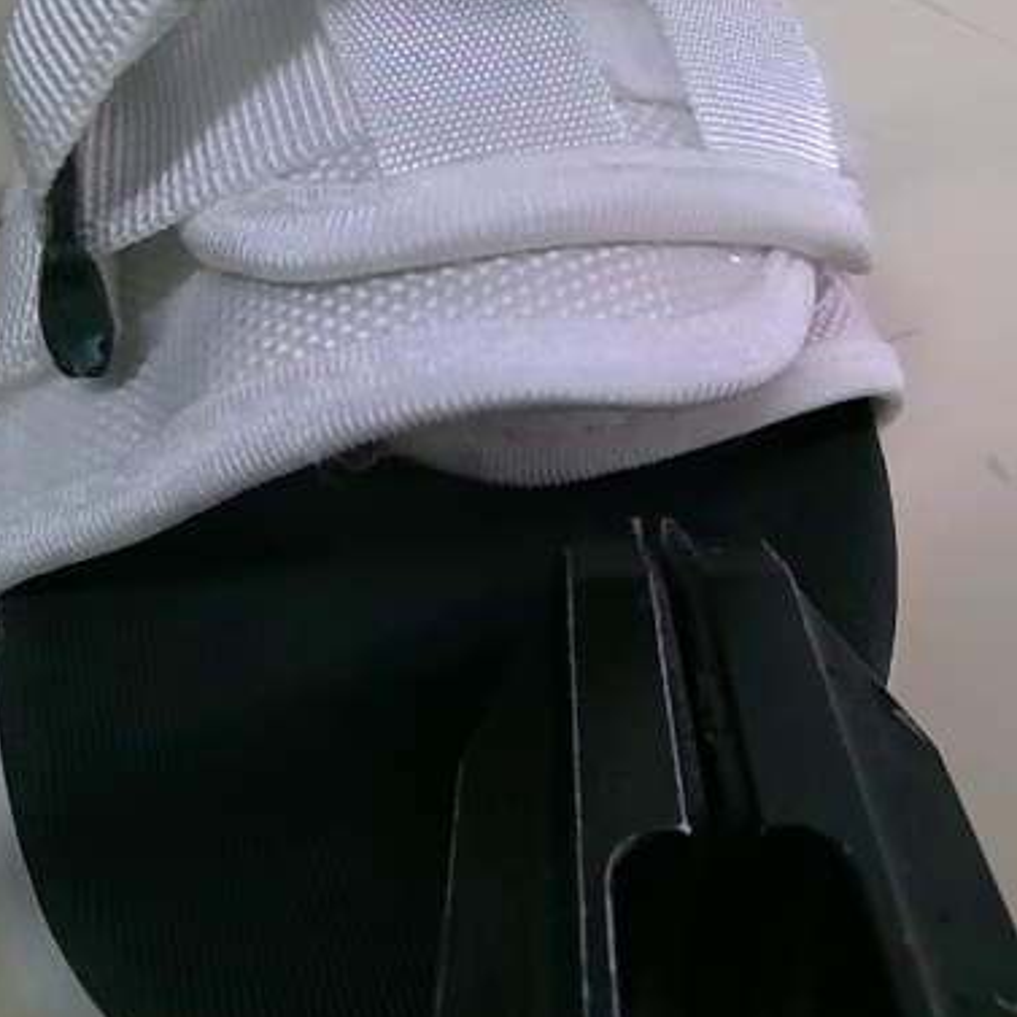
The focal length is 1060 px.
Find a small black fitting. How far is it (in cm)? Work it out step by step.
Pixel: (74, 300)
Edge pixels: (46, 197), (90, 378)
Apparent size = sqrt((90 - 46)^2 + (378 - 197)^2) = 186 px
True size ≈ 1.8 cm
Depth = focal length * true size / apparent size = 1060 * 1.8 / 186 = 10.3 cm
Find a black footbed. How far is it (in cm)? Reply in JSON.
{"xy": [354, 735], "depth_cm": 9.6}
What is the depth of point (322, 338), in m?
0.10
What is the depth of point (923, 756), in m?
0.07
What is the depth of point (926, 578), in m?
0.12
